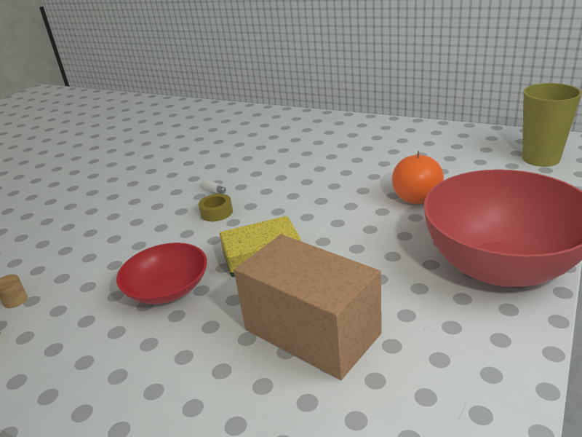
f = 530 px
<question>Under 100 cm from the camera, the cylinder at x=12, y=291?</question>
<answer>Yes</answer>
<question>What depth does the camera see the point at x=337, y=285 at in centimeters? Digits only.</question>
<answer>48.5</answer>
<question>Let me check the distance from the point at x=284, y=308 to the cup at x=547, y=121. Answer in centimeters. Digits only.</question>
<answer>50.8</answer>
